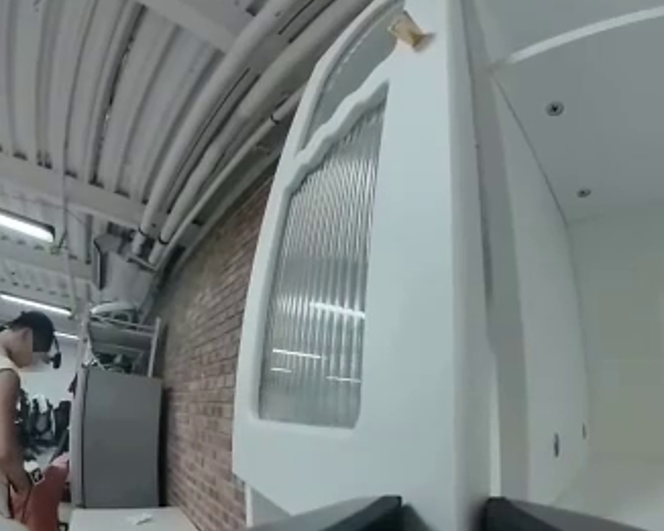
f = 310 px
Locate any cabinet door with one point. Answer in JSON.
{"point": [385, 239]}

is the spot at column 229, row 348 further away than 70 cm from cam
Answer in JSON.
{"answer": true}

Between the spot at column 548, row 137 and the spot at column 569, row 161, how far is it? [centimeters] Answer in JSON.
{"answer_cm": 4.4}

